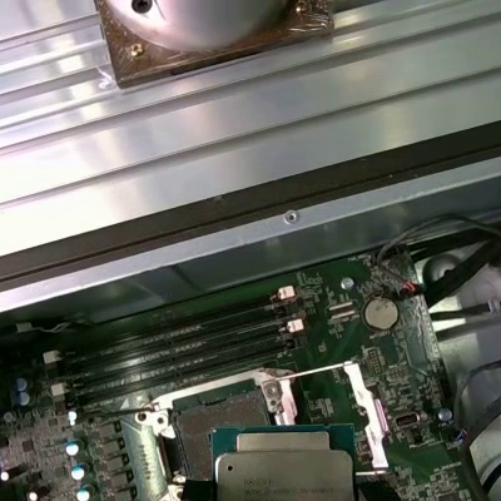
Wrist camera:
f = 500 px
Cropping in from just one edge, from which edge, top or bottom, would the socket survive longer than the coin battery at x=381, y=312? Top.
If the image were flipped so that left becomes right, which side of the coin battery at x=381, y=312 would the socket be on, right or left? Right.
Suppose the coin battery at x=381, y=312 gets nudged to the right in the picture; would it end up more centred? No.
If your eyes travel up the frame, which of the socket or the coin battery at x=381, y=312 is the final one they meet? The coin battery.
